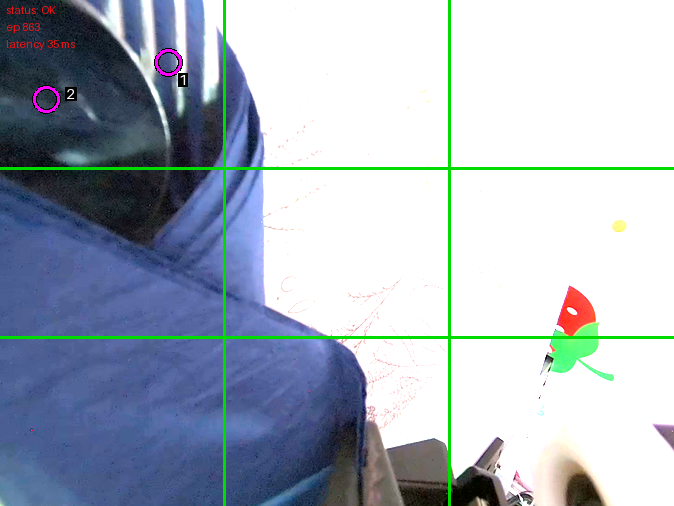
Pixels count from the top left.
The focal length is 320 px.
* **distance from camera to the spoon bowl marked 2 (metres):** 0.06
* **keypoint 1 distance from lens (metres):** 0.07
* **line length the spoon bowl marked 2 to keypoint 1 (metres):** 0.02
